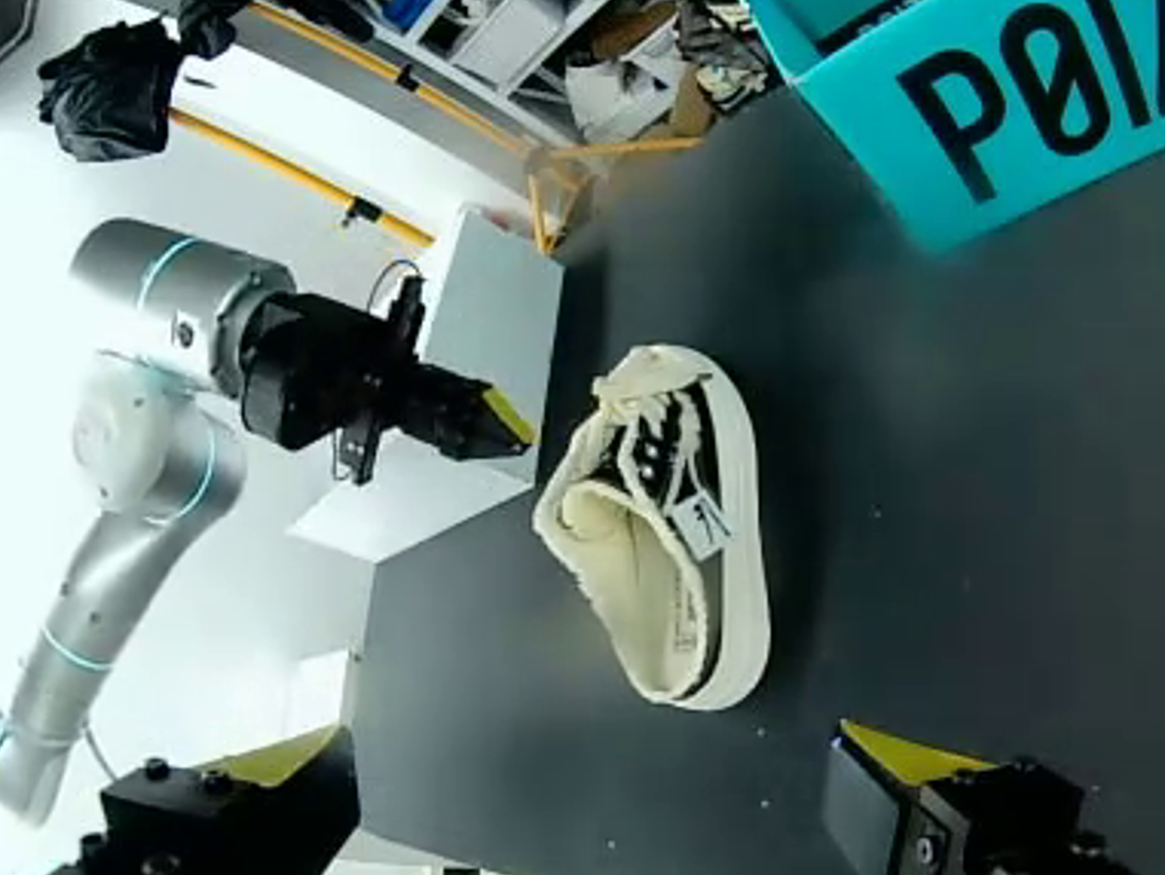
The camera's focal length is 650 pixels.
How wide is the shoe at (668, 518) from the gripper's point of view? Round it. 13 centimeters
